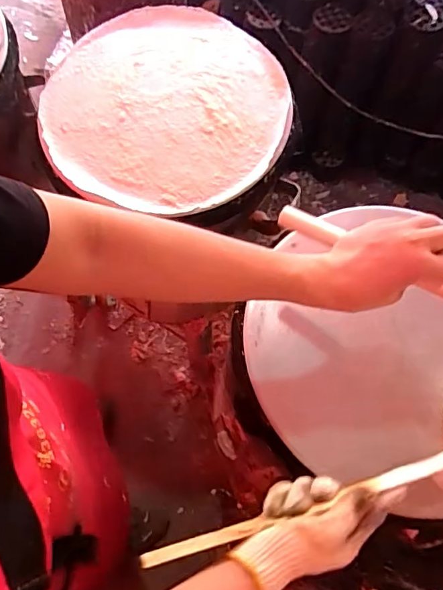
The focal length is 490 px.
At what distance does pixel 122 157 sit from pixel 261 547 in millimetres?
520

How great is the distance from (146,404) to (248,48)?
99.8 cm

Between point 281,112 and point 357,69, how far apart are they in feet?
2.595

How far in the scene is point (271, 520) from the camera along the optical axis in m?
0.479

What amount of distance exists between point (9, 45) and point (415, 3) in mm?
1039

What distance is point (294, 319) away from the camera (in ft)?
2.039

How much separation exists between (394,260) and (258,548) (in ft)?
0.925

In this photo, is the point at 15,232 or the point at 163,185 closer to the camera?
the point at 15,232

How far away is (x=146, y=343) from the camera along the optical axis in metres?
1.462

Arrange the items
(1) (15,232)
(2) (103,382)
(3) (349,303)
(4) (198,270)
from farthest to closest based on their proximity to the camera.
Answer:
(2) (103,382), (3) (349,303), (4) (198,270), (1) (15,232)

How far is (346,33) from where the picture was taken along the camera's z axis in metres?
1.292

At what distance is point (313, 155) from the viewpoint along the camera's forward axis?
167.4 cm

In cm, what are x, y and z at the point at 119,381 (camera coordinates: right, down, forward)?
(-31.0, 25.3, 144.8)

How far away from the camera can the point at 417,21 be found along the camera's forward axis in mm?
1272

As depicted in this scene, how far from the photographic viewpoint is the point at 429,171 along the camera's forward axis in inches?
64.73

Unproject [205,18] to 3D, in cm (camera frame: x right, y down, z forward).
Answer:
(-3.1, -46.2, 80.6)

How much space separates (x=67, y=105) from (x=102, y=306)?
0.808 meters

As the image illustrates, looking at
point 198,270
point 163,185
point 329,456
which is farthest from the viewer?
point 163,185

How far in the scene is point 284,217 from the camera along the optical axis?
20.47 inches

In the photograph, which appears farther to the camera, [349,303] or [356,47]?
[356,47]

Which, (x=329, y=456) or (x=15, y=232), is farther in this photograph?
(x=329, y=456)

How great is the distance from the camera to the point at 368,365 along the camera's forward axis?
607 millimetres

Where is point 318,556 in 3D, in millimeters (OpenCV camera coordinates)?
(82, 229, 451)
